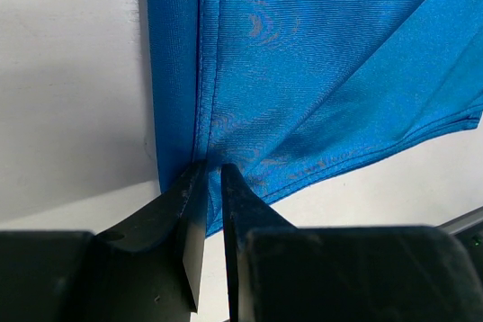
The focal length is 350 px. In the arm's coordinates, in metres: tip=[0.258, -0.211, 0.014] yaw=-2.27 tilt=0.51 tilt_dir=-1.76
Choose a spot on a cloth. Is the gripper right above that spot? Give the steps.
Cloth: at (326, 40)
Going straight down, the gripper lands at: (206, 158)
Error right in the image ≈ 0.056 m
Error up in the image ≈ 0.044 m
Image right, in the arm's axes = (cos(yaw), sin(yaw)) = (cos(-2.27), sin(-2.27)) = (-0.644, -0.765)
Image up, in the arm's axes = (-sin(yaw), cos(yaw)) = (0.765, -0.644)
Move = error right * image right + error up * image up = 0.056 * (-0.644, -0.765) + 0.044 * (0.765, -0.644) = (-0.002, -0.071) m
New position = tip + move = (0.258, -0.211) + (-0.002, -0.071) = (0.256, -0.282) m
Distance to move = sqrt((-0.002)^2 + (-0.071)^2) = 0.071 m
Lined up (within 0.02 m)? 0.071 >= 0.02, so no
